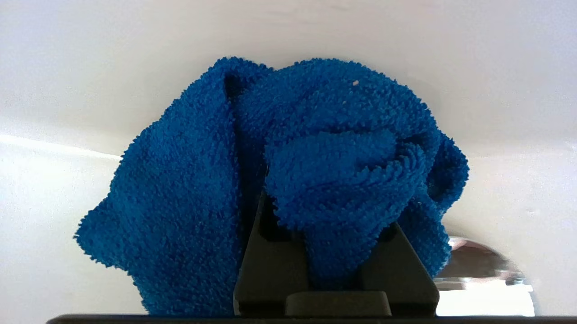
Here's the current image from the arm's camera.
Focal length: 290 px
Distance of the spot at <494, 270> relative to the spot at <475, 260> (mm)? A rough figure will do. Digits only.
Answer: 10
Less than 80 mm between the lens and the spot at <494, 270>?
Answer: no
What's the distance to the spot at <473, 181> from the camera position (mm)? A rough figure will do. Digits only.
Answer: 144
